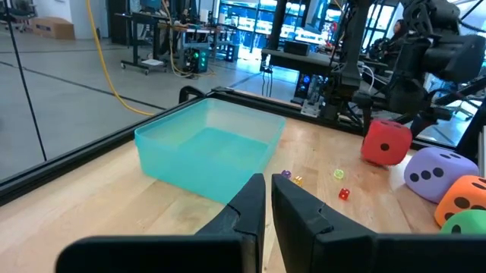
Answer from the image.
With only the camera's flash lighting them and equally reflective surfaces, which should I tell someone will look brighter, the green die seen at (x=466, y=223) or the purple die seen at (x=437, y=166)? the green die
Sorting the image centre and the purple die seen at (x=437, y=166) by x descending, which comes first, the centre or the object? the object
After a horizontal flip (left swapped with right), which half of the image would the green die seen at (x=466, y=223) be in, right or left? left
